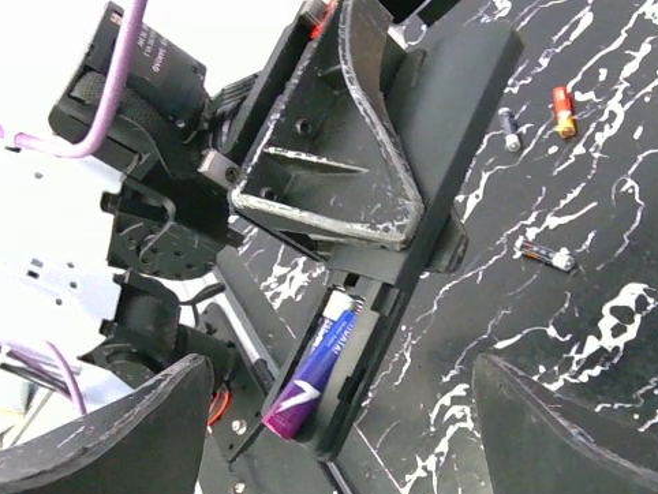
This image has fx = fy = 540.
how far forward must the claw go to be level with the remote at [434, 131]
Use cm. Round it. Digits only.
7

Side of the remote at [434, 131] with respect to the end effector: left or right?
right

